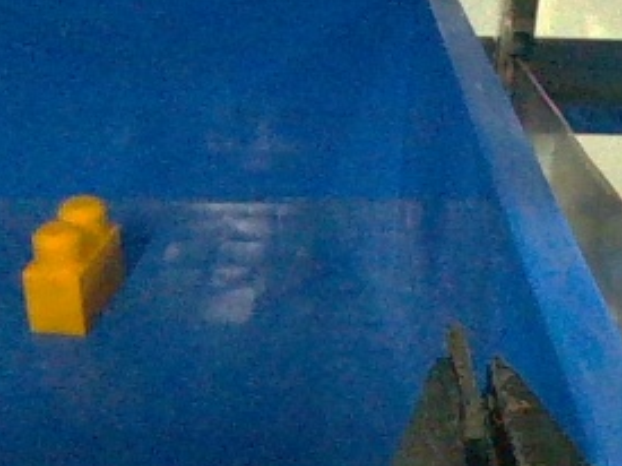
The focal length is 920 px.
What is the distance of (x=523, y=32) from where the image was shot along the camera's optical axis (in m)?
1.000

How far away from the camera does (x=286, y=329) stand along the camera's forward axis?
0.529m

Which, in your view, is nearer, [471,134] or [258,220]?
[471,134]

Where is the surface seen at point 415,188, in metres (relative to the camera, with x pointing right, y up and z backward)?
(0.064, 0.027, -0.562)

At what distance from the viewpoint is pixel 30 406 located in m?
0.477

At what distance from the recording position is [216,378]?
1.613ft

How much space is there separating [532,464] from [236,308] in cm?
47.3

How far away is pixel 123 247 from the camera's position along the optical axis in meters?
0.608

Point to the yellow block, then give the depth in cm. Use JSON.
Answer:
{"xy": [71, 268], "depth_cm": 50.4}

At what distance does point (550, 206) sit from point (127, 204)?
430mm

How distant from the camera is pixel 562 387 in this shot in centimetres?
20.7

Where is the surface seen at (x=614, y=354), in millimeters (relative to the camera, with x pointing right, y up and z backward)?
(70, -28, -209)

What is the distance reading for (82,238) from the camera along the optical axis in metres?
0.514

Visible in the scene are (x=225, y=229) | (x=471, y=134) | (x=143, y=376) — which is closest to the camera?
(x=471, y=134)

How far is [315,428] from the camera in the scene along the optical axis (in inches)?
17.99

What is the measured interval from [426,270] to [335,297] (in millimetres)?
86

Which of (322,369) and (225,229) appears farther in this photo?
(225,229)
